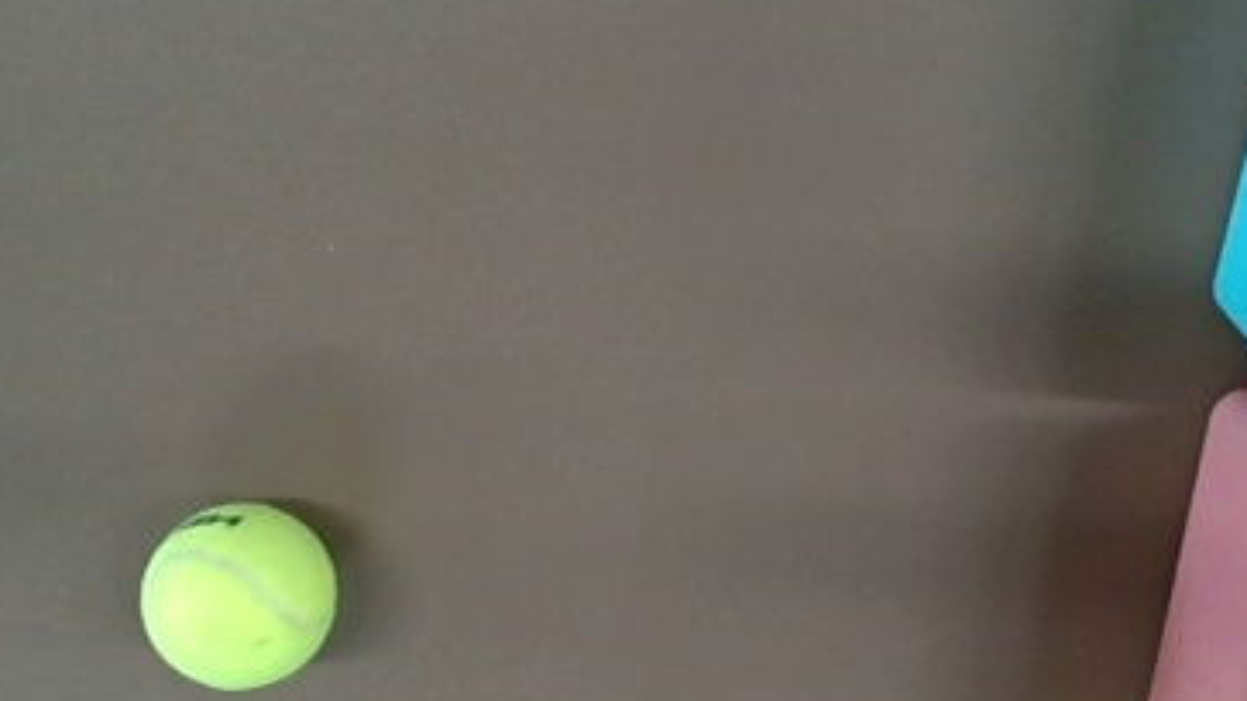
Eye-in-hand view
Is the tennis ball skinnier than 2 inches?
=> nope
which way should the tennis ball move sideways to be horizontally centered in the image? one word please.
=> right
